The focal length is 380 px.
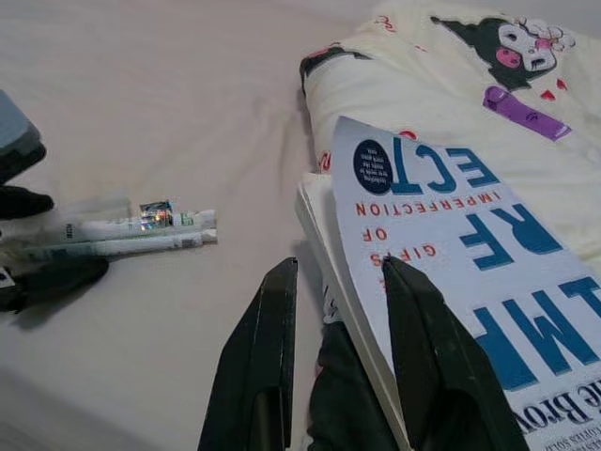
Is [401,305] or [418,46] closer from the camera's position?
[401,305]

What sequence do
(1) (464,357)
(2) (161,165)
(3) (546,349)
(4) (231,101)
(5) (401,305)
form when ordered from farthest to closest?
1. (4) (231,101)
2. (2) (161,165)
3. (3) (546,349)
4. (5) (401,305)
5. (1) (464,357)

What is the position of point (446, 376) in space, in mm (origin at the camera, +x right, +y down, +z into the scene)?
(26, 28, 68)

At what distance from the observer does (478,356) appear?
7.3cm

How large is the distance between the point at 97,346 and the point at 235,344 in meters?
0.215

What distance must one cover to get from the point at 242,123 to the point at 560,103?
454 mm

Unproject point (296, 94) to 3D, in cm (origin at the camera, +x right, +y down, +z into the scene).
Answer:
(-0.9, -17.4, 53.1)

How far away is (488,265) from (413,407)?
0.531ft

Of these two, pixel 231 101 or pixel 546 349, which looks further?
pixel 231 101

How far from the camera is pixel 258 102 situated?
19.70 inches

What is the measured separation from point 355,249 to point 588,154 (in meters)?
0.319

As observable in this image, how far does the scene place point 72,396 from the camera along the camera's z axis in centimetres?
23.2

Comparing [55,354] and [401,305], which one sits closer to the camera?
[401,305]

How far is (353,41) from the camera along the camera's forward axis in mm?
533

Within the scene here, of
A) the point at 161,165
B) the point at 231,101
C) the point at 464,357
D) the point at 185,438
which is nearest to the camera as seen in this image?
the point at 464,357

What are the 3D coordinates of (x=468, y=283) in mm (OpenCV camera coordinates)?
(90, 35, 208)

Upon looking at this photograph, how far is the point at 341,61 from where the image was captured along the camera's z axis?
0.382 metres

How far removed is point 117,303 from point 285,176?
19.9cm

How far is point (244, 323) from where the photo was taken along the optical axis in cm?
8.1

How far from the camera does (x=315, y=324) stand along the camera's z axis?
0.275 meters

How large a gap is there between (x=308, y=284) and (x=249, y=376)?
234 mm

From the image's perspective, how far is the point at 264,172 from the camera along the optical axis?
39.5cm

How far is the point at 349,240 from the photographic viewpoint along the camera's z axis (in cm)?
20.8
